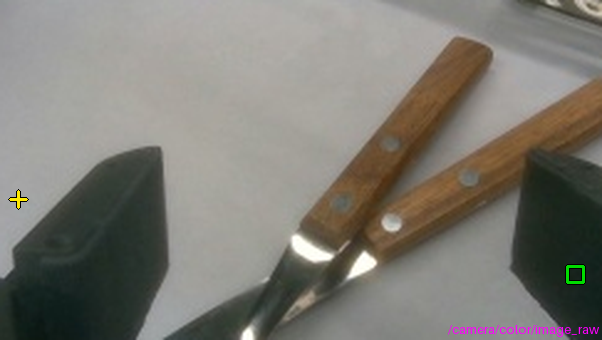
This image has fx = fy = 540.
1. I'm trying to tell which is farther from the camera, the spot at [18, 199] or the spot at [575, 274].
The spot at [18, 199]
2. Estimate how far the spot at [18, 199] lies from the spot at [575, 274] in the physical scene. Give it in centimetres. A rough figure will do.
18 centimetres
